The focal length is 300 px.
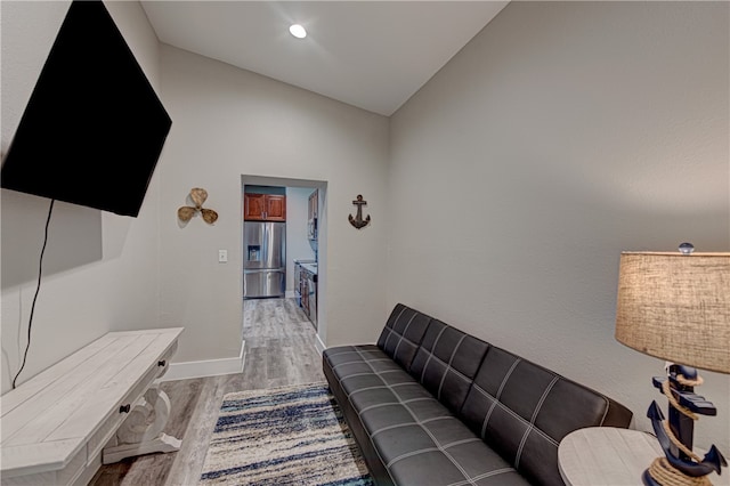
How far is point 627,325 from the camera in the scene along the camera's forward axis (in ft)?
2.81

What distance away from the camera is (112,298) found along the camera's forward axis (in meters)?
2.11

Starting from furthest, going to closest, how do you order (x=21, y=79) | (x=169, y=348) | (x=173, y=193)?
(x=173, y=193) > (x=169, y=348) > (x=21, y=79)

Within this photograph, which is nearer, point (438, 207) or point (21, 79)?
point (21, 79)

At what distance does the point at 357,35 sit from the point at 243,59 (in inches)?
52.9

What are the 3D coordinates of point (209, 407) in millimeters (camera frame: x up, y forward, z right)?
(-1376, 2520, -1300)

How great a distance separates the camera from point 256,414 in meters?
2.40

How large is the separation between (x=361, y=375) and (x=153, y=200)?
97.4 inches

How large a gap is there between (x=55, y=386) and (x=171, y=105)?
264 cm

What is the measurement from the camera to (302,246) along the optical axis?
24.2ft

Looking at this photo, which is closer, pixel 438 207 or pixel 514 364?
pixel 514 364

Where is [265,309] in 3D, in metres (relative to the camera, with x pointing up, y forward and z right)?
(-1.33, 6.03, -1.99)

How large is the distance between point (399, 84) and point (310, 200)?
2.74 meters

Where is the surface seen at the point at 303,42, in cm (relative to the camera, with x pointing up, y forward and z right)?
(168, 254, -51)

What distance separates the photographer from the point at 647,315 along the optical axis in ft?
2.64

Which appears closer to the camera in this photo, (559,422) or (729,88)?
(729,88)

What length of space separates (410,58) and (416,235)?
155 cm

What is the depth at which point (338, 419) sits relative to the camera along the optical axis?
235 centimetres

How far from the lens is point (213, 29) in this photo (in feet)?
8.47

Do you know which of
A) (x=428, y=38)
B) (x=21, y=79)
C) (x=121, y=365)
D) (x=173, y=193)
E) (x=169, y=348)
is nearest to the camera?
(x=21, y=79)

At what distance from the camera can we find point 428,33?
221 cm

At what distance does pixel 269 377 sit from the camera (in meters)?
3.09

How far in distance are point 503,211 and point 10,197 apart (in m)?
2.43
